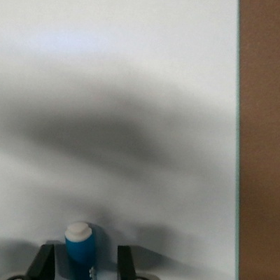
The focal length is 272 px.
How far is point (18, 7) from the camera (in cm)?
13.1
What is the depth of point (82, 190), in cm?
15.4
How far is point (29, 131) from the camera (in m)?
0.146
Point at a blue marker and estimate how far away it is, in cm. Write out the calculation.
Location: (82, 275)
Endpoints: (70, 277), (96, 275)
Size in the image = sqrt((96 - 70)^2 + (277 - 275)^2) = 26 px
Real size: about 1.5 cm
Depth = focal length * real size / size in the image = 272 * 1.5 / 26 = 15.7 cm
